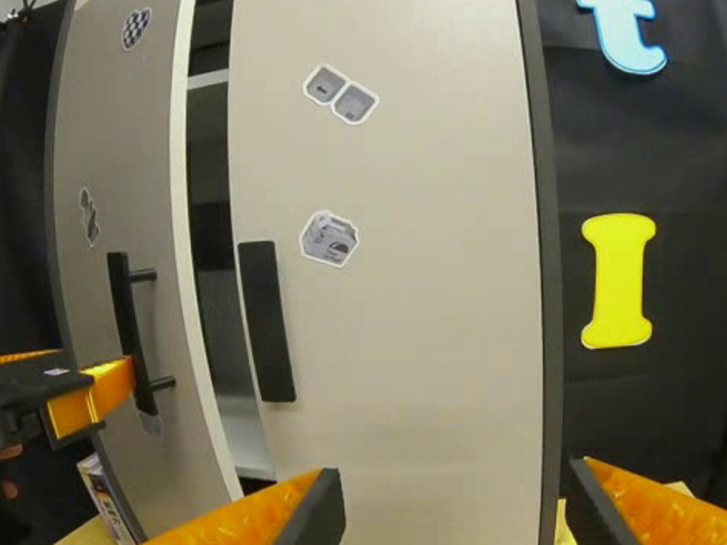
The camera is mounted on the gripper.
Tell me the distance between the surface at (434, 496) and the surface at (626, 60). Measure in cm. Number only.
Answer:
102.2
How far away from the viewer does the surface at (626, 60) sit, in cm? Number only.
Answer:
86.8
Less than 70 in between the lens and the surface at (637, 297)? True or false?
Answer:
True
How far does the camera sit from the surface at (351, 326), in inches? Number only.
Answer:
15.8
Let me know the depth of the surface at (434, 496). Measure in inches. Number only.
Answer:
16.5
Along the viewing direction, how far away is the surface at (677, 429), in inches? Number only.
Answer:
37.8
